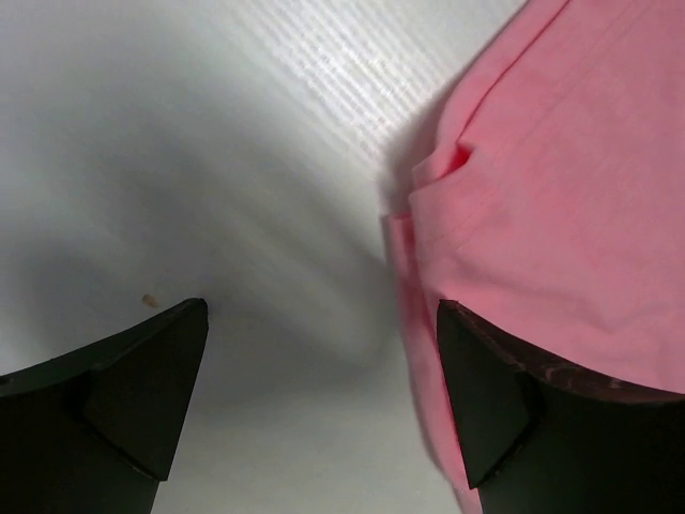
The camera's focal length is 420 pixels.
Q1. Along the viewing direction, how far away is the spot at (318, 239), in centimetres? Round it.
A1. In this image, the depth of the spot at (318, 239) is roughly 15 cm.

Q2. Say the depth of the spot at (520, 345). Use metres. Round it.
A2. In camera coordinates, the spot at (520, 345) has a depth of 0.10 m.

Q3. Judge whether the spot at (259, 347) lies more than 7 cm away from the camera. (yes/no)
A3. Yes.

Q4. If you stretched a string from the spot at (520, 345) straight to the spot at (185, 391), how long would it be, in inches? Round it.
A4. The distance separating the spot at (520, 345) and the spot at (185, 391) is roughly 4 in.

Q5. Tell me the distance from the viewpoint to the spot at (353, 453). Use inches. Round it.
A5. The spot at (353, 453) is at a depth of 7 in.

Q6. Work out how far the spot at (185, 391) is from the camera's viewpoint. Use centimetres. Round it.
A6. Relative to the camera, the spot at (185, 391) sits at a depth of 13 cm.

